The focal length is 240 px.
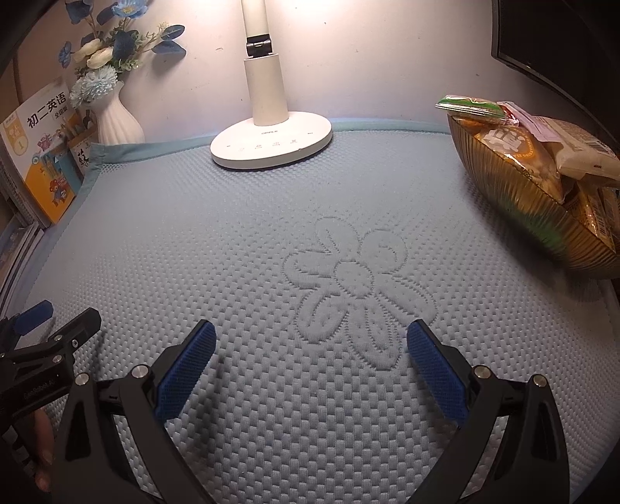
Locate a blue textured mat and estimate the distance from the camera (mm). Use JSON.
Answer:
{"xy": [271, 240], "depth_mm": 172}

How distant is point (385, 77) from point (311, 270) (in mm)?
340

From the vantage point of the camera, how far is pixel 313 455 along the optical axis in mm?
84

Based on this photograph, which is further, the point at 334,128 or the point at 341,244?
the point at 334,128

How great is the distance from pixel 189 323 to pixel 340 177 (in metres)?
0.178

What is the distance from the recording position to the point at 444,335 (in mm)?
116

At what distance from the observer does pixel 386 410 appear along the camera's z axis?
96mm

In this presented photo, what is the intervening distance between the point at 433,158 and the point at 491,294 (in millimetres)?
176

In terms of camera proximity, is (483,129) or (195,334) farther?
(483,129)

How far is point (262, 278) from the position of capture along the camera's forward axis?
0.152 meters

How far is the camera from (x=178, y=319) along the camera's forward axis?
135mm

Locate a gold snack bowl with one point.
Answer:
(523, 202)

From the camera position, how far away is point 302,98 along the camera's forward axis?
0.325 meters

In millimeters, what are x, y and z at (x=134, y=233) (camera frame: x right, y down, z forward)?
(-179, -22, 195)

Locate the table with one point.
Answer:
(23, 271)

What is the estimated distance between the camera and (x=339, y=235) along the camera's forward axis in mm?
171

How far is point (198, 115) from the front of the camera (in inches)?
13.42

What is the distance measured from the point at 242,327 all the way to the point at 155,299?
0.075 meters

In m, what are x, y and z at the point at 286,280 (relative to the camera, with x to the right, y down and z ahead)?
(-0.015, 0.016, 0.150)
